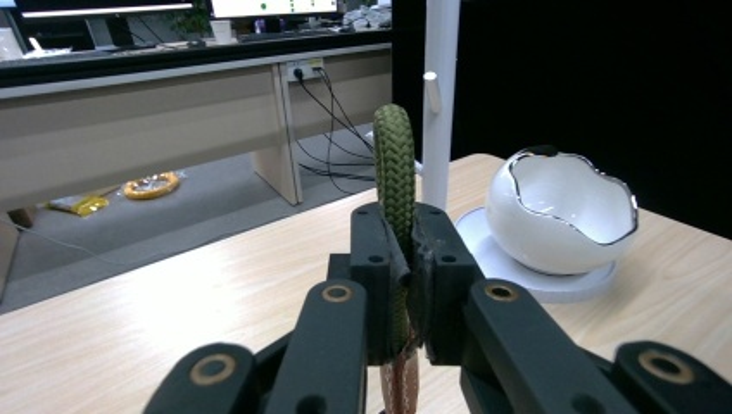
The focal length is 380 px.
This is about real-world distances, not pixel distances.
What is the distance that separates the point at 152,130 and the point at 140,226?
0.572 m

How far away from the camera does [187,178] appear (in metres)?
2.049

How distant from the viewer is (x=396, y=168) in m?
0.100

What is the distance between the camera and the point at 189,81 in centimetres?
126.6

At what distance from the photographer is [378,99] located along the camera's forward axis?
66.53 inches

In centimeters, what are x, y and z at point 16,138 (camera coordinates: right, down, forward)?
(-102.9, -20.2, 109.5)

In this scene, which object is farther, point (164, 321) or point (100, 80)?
point (100, 80)

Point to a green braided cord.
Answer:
(394,173)

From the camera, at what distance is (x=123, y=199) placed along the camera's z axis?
1.882 metres

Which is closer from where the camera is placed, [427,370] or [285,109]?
[427,370]

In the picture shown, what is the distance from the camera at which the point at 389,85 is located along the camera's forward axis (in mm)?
1687

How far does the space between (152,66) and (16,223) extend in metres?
1.118

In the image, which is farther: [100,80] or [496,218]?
[100,80]

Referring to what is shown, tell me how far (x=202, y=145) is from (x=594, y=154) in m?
1.282

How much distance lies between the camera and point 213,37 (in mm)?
1357

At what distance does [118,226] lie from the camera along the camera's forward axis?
1650mm

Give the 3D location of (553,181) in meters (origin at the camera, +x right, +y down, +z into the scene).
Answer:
(0.196, -0.027, 0.391)

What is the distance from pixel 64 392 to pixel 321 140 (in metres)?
2.069
